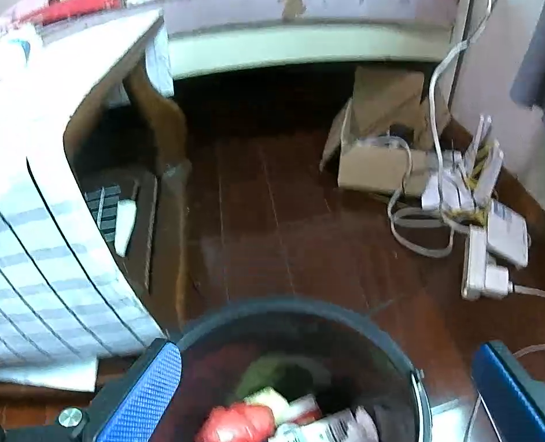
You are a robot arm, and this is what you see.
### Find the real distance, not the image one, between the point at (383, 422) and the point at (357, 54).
Approx. 784 millimetres

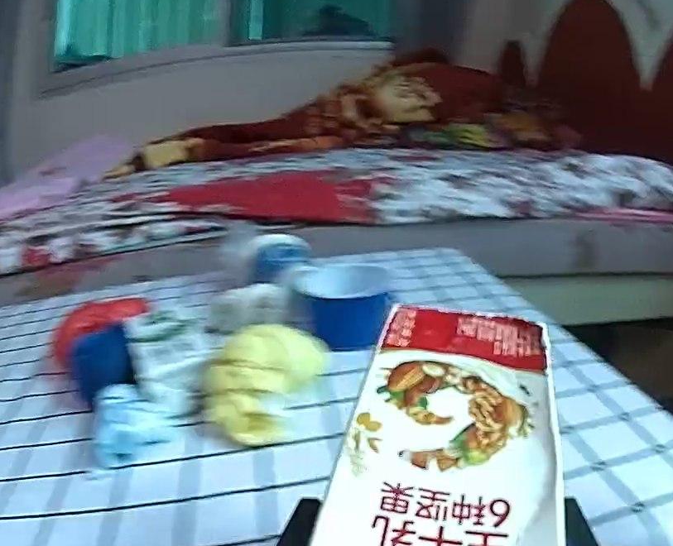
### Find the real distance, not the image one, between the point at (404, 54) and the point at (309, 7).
Approx. 602 millimetres

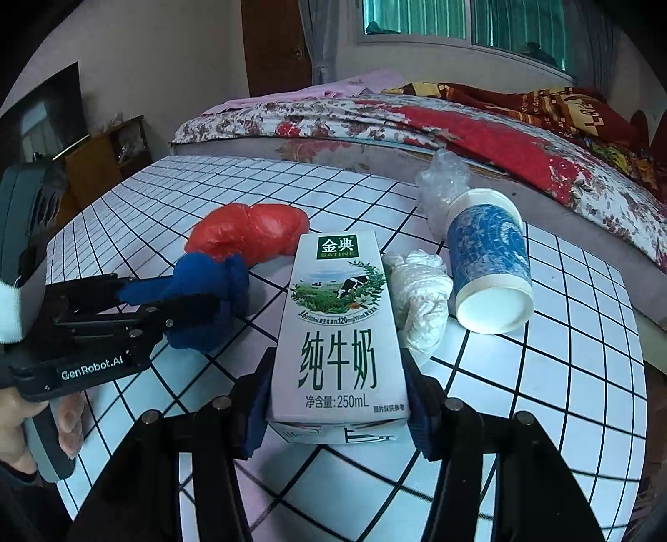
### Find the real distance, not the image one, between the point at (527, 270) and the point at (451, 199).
Approx. 104 millimetres

